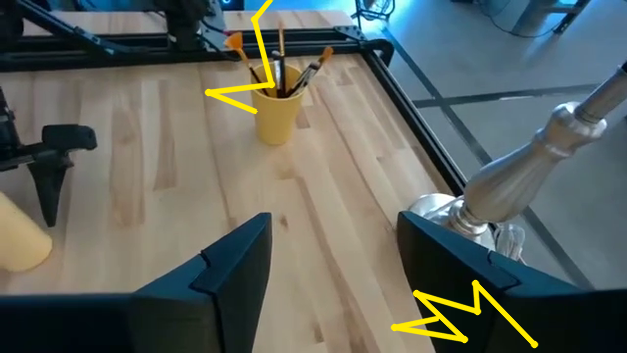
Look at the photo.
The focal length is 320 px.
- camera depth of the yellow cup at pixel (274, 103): 16.9 in
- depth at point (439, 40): 99.9 in
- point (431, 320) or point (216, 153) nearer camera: Point (431, 320)
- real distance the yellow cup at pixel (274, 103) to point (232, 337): 15.2 in
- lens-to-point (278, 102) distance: 16.8 in
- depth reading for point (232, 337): 2.7 in
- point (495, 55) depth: 99.3 in
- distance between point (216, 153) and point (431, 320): 17.4 in
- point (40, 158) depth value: 13.5 in
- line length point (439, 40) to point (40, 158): 108.9 in
